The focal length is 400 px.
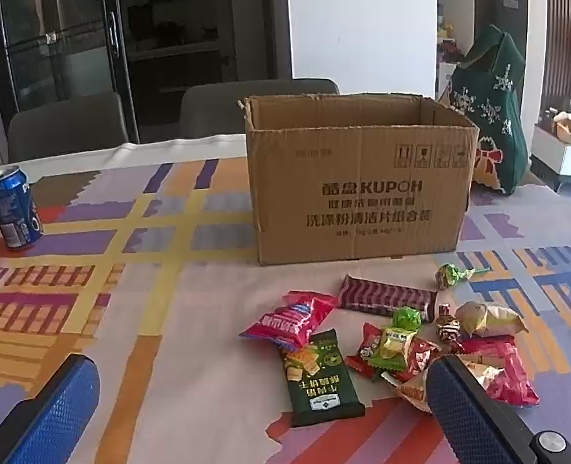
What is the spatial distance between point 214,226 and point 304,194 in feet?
0.55

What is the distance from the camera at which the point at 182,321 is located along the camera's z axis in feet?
1.15

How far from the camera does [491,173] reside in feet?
1.73

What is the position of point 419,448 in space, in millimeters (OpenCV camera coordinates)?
(93, 146, 231)

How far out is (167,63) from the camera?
3217mm

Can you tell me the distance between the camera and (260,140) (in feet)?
1.13

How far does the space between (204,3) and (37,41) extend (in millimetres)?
2083

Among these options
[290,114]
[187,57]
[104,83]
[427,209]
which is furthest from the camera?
[187,57]

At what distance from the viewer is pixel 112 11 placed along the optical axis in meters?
1.40

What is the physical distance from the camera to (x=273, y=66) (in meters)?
1.50

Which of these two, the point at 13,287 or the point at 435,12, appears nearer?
the point at 13,287

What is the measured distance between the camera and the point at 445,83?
10.664ft

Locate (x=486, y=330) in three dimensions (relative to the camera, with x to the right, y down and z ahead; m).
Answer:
(0.172, 0.082, 0.301)

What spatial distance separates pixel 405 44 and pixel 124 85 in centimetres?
120.2

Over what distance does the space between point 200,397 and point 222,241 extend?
0.22 meters

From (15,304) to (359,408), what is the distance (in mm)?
376

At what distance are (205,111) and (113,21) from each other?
1008 mm

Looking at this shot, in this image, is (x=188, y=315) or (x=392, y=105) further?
(x=392, y=105)

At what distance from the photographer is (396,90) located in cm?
151.3

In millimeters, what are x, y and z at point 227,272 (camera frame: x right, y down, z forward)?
(-60, 42, 414)

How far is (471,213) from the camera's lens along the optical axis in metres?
0.51

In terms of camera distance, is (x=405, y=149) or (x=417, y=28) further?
(x=417, y=28)

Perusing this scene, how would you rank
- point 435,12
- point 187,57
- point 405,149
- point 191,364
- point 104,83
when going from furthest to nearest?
point 187,57, point 104,83, point 435,12, point 405,149, point 191,364
